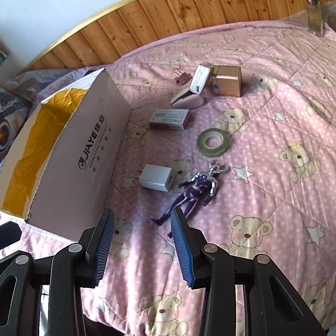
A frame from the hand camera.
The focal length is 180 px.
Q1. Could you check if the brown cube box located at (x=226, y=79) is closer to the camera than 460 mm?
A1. Yes

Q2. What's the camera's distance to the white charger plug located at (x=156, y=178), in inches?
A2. 9.7 in

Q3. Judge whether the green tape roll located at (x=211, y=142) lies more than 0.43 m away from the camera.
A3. No

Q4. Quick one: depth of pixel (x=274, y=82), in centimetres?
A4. 29.1 cm

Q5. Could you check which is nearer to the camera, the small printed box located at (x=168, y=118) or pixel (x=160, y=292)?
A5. Pixel (x=160, y=292)

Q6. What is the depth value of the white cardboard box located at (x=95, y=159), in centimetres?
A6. 27.3 cm

